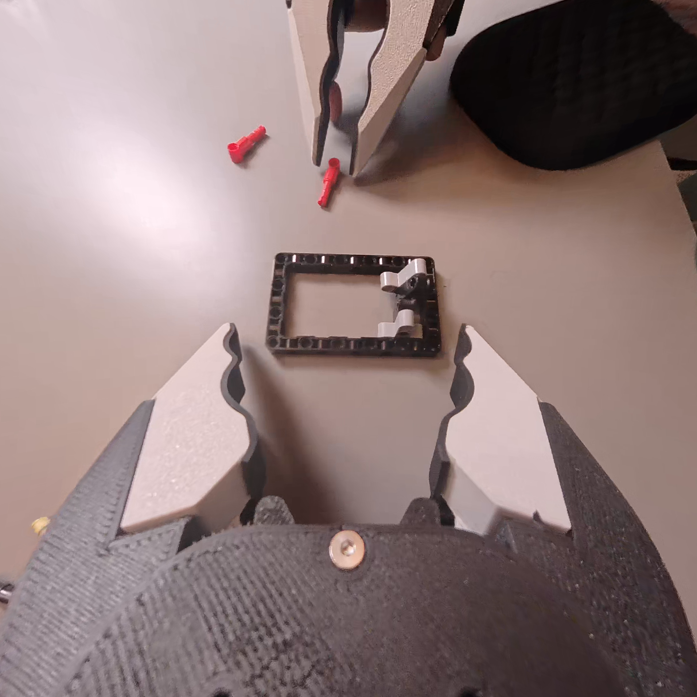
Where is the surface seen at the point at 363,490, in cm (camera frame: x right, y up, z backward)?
(0.7, -6.5, -13.5)

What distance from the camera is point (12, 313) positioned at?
155 millimetres

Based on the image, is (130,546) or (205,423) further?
(205,423)

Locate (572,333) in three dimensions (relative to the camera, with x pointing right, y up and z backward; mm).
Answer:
(123, 8, -161)

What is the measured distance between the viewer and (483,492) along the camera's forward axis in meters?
0.063

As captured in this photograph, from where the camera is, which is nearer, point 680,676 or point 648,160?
point 680,676

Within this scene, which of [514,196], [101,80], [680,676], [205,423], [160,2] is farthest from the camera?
[160,2]

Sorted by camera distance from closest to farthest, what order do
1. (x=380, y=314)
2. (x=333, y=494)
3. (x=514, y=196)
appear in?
(x=333, y=494) → (x=380, y=314) → (x=514, y=196)

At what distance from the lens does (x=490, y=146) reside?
0.201m

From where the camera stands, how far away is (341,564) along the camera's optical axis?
0.052 meters

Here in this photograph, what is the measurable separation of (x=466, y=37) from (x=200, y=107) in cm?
21.4

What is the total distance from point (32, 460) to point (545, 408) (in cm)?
20.9

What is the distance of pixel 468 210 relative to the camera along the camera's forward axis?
0.603 feet

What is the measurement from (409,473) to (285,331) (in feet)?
0.307

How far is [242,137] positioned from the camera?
0.196 metres

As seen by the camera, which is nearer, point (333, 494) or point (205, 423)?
point (205, 423)

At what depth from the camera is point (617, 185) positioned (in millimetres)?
192

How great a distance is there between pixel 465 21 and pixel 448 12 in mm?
162

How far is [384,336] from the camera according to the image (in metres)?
0.149

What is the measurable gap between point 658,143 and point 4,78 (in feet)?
1.501

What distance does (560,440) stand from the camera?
75 millimetres

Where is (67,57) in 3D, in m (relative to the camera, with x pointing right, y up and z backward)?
(-0.204, 0.210, -0.213)

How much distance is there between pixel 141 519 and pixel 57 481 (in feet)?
0.391
